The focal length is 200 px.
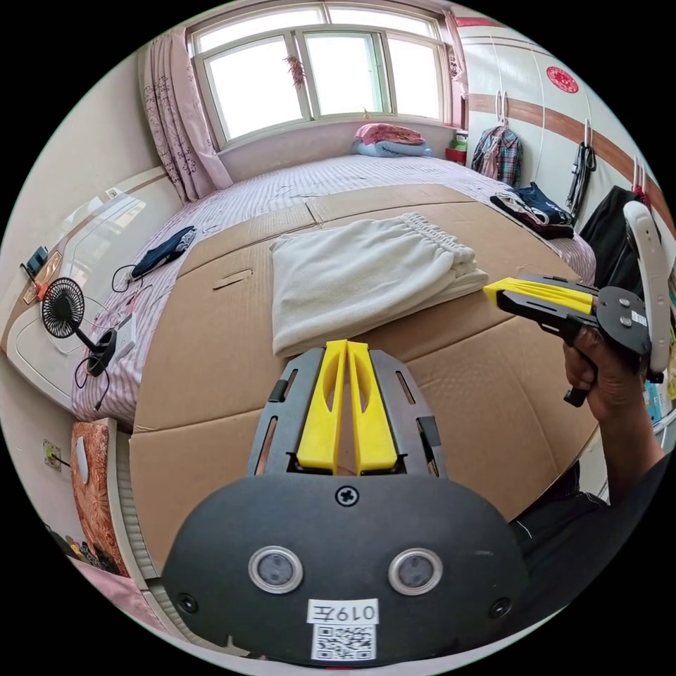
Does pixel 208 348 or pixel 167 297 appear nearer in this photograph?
pixel 208 348

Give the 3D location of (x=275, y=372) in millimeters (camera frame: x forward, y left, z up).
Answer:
(328, 111, -49)

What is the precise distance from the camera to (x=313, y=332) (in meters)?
0.31

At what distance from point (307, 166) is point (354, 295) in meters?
2.14

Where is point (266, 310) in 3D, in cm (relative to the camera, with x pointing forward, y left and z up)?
(41.0, 16.0, 7.2)

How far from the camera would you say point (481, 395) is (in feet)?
0.87

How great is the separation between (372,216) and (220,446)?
751 millimetres

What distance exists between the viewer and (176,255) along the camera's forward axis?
750 millimetres

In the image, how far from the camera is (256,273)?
490 mm

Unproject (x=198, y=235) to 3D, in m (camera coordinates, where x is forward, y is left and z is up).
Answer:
(0.858, 0.805, 0.613)

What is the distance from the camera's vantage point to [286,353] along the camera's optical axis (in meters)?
0.32

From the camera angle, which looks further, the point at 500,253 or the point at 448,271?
the point at 500,253

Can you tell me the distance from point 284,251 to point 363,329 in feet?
0.95

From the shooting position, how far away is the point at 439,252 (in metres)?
0.34

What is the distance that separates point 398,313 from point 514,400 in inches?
10.10

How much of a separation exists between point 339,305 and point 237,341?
0.731 feet

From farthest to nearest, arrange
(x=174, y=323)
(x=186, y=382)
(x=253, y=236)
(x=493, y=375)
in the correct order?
(x=253, y=236), (x=174, y=323), (x=186, y=382), (x=493, y=375)

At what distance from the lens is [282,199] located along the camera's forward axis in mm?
923

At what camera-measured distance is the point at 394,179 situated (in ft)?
3.09

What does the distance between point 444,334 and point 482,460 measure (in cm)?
22.0

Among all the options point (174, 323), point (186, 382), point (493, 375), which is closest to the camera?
point (493, 375)

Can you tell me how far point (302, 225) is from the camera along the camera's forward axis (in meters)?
0.61
